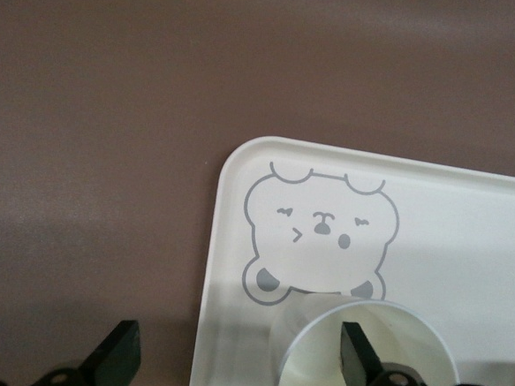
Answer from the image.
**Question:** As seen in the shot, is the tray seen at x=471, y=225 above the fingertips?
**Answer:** Yes

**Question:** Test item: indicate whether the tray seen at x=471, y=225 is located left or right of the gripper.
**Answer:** Right

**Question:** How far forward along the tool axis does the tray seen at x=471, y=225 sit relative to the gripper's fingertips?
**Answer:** 76 millimetres

